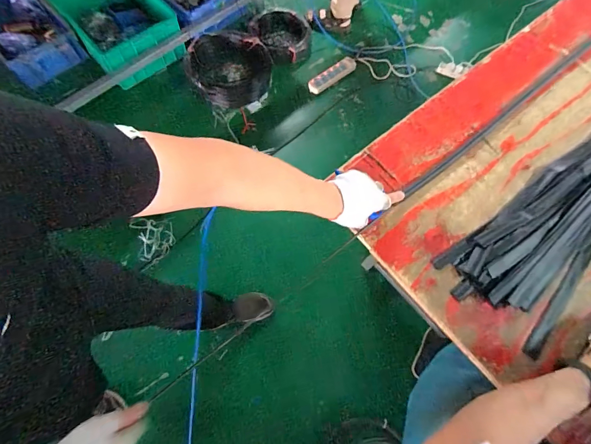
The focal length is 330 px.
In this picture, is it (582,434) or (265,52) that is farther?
(265,52)

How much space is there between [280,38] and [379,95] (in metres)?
0.656

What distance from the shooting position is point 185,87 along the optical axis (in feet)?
5.406

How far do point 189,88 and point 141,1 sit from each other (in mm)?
517

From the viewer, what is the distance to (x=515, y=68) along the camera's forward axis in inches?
32.46

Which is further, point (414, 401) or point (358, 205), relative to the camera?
point (414, 401)

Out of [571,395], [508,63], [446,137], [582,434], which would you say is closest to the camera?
[571,395]

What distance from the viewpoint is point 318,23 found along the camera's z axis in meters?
1.821

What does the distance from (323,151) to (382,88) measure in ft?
1.771

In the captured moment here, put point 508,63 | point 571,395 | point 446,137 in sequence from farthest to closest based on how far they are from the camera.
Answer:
1. point 508,63
2. point 446,137
3. point 571,395

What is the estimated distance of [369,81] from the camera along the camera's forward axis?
1.754m

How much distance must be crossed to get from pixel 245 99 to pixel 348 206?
1.232 meters

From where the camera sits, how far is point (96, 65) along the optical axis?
1576mm

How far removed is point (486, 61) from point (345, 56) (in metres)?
1.048

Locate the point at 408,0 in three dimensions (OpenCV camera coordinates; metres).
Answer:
(0.687, -1.344, 2.001)

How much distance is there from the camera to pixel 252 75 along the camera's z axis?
5.627 ft

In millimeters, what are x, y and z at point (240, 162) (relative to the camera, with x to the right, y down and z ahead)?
(-72, -77, 430)

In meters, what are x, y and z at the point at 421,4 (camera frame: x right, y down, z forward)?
(0.763, -1.315, 1.998)

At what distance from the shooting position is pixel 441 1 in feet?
6.494

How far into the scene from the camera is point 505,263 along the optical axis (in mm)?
636

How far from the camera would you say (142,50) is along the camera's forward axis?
5.006 ft

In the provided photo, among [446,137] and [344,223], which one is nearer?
[344,223]

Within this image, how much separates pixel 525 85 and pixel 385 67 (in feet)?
3.577
